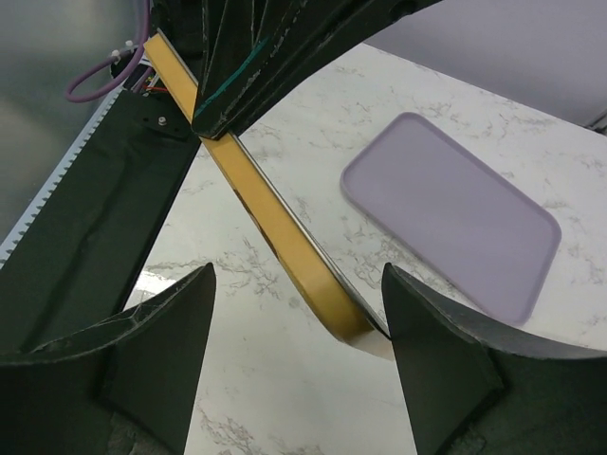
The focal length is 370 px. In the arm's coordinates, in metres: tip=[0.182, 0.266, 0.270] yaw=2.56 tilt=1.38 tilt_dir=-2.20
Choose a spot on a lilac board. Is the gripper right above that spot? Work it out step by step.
Lilac board: at (431, 193)
Spot straight below the gripper: (297, 279)
Gap right in the image ~ 0.265 m
Gap up in the image ~ 0.249 m
Image right, in the arm's axes = (cos(yaw), sin(yaw)) = (cos(2.56), sin(2.56)) = (-0.836, 0.549)
Image up, in the arm's axes = (-sin(yaw), cos(yaw)) = (-0.549, -0.836)
Move = gap right * image right + gap up * image up = 0.265 * (-0.836, 0.549) + 0.249 * (-0.549, -0.836) = (-0.358, -0.063) m
Target = tip + move = (0.182, 0.266) + (-0.358, -0.063) = (-0.176, 0.203) m
Distance to move = sqrt((-0.358)**2 + (-0.063)**2) = 0.364 m
Lined up (within 0.02 m)? 0.364 >= 0.02, so no
